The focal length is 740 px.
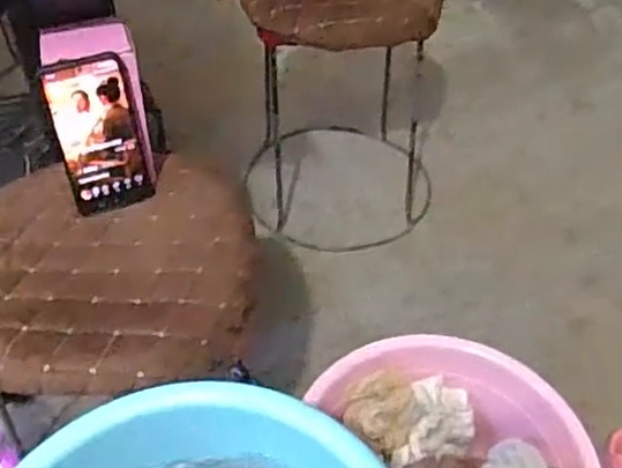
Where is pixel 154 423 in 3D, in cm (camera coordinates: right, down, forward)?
(-13.4, 16.0, 63.0)

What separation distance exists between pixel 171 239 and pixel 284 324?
474 millimetres

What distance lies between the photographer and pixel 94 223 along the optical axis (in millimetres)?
728

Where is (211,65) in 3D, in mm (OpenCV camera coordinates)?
(-252, -427, 1833)

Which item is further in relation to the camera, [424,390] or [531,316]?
[531,316]

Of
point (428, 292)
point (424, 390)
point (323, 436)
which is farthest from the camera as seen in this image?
point (428, 292)

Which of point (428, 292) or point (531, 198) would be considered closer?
point (428, 292)

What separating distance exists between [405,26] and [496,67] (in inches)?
30.52

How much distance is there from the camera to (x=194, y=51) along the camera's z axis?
181.9cm

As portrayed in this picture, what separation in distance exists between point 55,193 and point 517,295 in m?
0.872

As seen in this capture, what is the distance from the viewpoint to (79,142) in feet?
2.276

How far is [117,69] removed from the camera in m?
0.674

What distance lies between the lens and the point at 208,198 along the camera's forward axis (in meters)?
0.751

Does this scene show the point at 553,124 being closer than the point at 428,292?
No

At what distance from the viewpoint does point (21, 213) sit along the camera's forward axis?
0.741 meters

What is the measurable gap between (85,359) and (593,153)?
125.8cm

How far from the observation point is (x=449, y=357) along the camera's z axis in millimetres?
990

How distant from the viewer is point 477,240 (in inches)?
54.99

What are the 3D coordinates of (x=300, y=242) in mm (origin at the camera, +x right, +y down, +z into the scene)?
(-20, 13, 1296)

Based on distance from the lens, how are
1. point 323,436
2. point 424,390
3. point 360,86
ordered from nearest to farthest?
point 323,436
point 424,390
point 360,86

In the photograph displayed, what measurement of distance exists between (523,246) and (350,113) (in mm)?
434

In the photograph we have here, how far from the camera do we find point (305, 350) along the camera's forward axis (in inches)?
45.60

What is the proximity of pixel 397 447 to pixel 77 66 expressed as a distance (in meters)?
0.608
